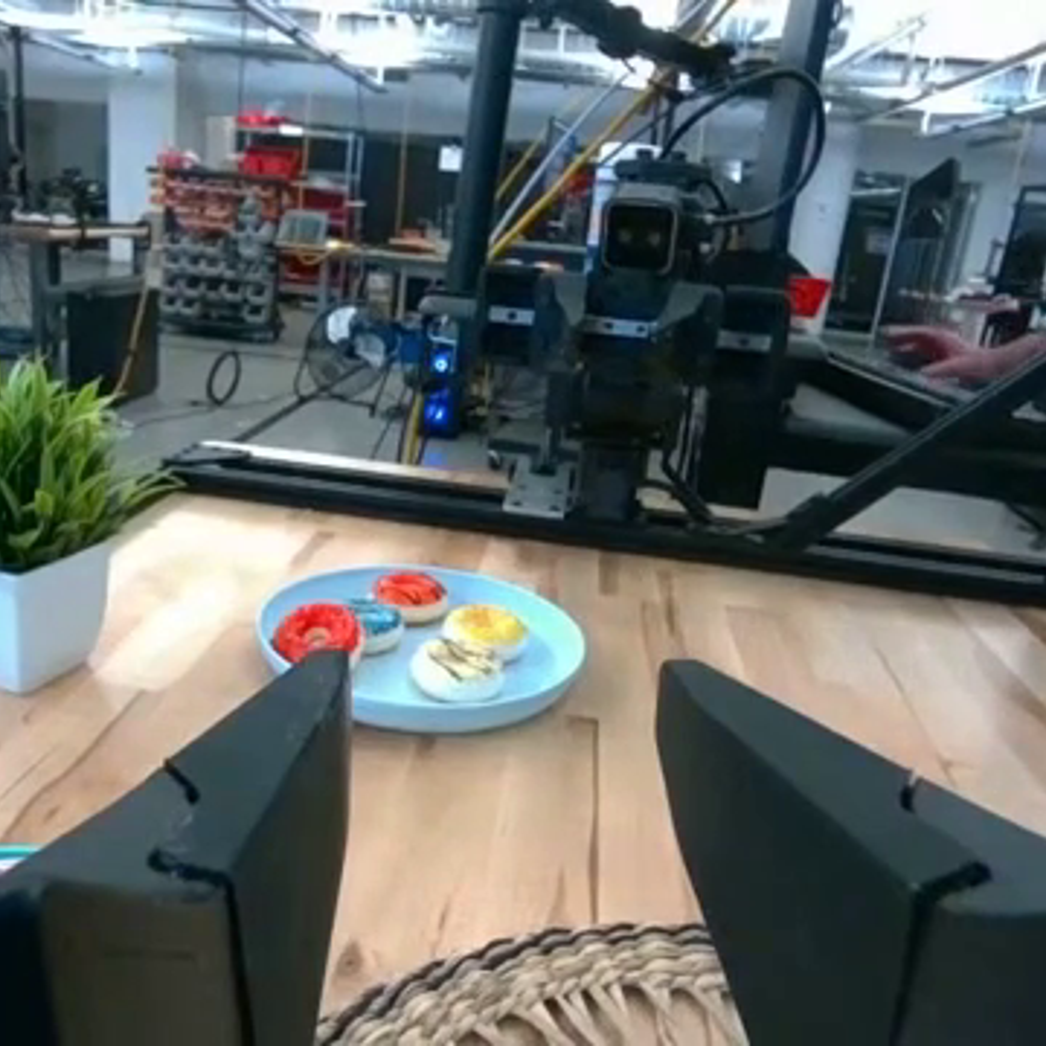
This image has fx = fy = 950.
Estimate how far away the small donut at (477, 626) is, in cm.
61.0
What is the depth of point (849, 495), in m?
0.850
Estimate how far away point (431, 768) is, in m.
0.487
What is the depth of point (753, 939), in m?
0.084
